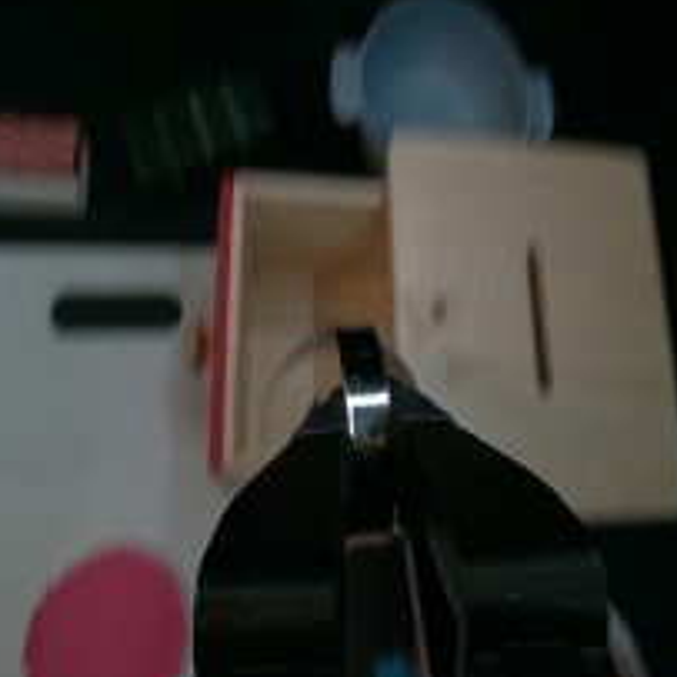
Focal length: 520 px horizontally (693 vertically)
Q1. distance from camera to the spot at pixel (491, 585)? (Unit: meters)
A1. Its depth is about 0.07 m.

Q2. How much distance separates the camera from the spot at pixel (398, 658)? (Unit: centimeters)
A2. I'd estimate 30 cm.

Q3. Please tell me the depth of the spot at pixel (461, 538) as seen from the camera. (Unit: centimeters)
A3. 8 cm or so.

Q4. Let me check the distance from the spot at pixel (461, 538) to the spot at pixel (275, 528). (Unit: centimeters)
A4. Approximately 3 cm.

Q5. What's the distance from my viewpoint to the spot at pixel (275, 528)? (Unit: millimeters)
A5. Looks like 80 mm.

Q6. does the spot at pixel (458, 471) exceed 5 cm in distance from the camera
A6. Yep

